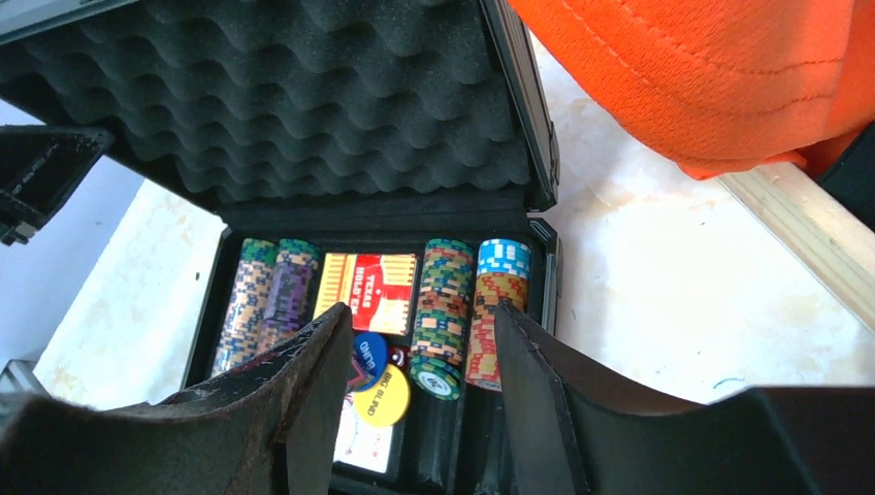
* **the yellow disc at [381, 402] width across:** 32 millimetres
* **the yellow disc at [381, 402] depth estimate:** 337 millimetres
